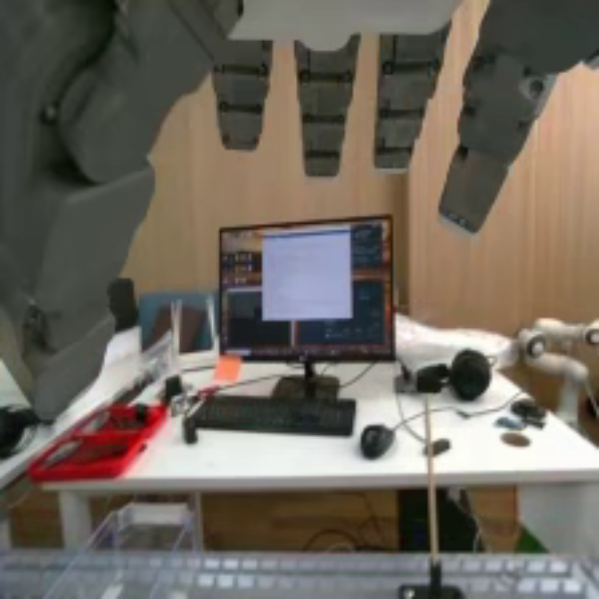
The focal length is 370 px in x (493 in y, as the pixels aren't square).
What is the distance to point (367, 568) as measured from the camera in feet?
1.42

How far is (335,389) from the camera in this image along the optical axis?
3.594 ft

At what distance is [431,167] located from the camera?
2404 mm

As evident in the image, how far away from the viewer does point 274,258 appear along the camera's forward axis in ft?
3.68

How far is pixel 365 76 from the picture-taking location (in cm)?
262.3

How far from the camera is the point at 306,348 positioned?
3.589ft

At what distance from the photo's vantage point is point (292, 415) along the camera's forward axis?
95.0 cm

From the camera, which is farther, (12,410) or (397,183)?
(397,183)

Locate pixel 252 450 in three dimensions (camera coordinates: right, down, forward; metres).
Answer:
(-0.116, 0.263, 0.839)

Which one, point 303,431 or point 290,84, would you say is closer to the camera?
point 303,431

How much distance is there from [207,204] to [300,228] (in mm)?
1820

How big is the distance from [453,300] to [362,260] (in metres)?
1.61

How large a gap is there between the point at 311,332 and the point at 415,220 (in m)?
1.59

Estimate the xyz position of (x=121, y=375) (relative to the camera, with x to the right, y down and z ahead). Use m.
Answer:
(-0.636, 0.204, 1.276)

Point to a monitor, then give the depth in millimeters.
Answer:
[303,287], 1100 millimeters

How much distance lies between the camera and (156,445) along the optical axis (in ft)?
2.89

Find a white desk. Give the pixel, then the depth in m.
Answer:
(268, 461), 0.793 m

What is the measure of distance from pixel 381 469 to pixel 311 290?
46.8 cm

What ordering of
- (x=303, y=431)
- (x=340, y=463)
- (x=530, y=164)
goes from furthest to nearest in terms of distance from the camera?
(x=530, y=164) > (x=303, y=431) > (x=340, y=463)
